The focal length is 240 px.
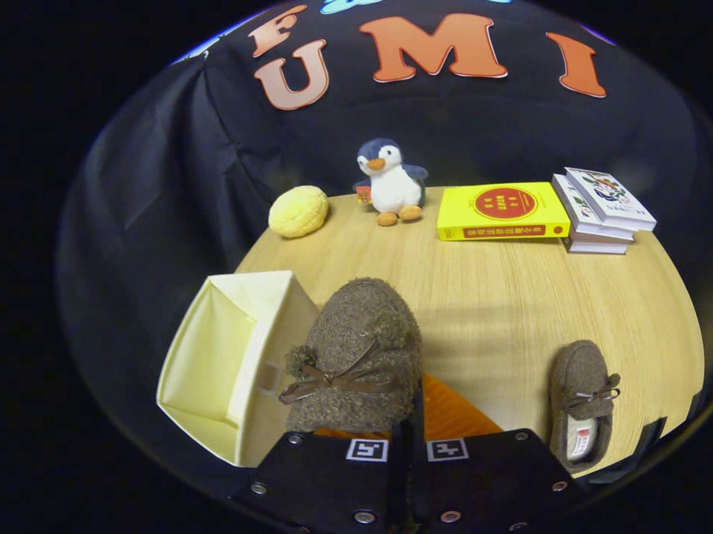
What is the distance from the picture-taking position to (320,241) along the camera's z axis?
601 mm

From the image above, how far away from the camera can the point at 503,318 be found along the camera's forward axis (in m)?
0.302

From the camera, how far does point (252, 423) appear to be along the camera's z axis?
0.169 meters

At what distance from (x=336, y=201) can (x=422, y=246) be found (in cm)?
37.6

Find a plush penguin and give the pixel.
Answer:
(390, 182)

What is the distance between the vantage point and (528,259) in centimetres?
35.5

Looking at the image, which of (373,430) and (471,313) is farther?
(471,313)

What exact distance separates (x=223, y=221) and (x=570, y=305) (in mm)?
1220

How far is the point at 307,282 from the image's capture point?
50.3 centimetres

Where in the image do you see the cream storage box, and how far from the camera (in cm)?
[221, 363], 34.4 cm

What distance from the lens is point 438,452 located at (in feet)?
0.178

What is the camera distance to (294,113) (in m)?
0.686

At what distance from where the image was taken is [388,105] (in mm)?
546

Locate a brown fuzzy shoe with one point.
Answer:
(359,348)

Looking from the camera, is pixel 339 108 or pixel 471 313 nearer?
pixel 471 313

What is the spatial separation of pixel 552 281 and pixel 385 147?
1.462 ft

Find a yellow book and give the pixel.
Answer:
(502,211)

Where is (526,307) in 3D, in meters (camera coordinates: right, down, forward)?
(0.251, 0.069, 0.297)

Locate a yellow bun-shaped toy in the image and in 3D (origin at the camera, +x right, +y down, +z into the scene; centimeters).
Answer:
(298, 211), at (-14.7, -15.6, 58.3)

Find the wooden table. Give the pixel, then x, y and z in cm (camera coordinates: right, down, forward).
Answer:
(518, 297), at (24.8, 5.3, 31.4)

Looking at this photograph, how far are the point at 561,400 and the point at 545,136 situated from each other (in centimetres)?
67.0

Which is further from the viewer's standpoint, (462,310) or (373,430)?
(462,310)

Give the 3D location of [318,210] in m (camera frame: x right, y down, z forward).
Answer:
(-0.101, -0.167, 0.612)
